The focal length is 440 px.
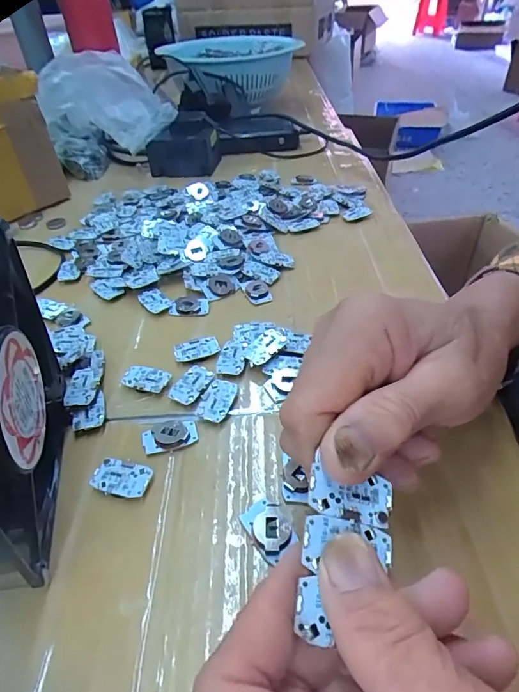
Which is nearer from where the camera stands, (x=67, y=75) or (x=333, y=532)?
(x=333, y=532)

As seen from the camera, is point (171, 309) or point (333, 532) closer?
point (333, 532)

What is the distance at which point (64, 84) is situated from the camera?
49.3cm

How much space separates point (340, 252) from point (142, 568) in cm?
28.9

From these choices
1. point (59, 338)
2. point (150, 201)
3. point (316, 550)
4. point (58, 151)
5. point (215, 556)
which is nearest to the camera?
point (316, 550)

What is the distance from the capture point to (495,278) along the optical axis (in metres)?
0.252

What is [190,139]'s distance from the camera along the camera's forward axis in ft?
1.656

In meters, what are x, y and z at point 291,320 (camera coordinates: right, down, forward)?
(0.023, -0.019, 0.315)

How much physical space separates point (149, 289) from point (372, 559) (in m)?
0.264

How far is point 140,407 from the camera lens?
0.263m

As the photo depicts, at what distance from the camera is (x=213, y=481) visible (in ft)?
0.734

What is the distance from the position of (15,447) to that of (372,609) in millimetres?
143

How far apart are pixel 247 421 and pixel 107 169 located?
454mm

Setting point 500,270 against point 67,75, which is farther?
point 67,75

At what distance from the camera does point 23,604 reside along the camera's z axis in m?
0.186

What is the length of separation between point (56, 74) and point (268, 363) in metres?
0.442

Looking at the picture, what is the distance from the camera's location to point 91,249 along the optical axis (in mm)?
392

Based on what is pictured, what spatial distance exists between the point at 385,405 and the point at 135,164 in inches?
20.48

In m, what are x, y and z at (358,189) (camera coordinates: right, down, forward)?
(0.104, -0.164, 0.456)

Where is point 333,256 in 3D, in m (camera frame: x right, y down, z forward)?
(0.065, -0.077, 0.378)

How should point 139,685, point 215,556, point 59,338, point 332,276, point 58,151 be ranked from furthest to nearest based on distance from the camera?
point 58,151
point 332,276
point 59,338
point 215,556
point 139,685

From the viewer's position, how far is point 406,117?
2.540m

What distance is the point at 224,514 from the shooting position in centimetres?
21.0
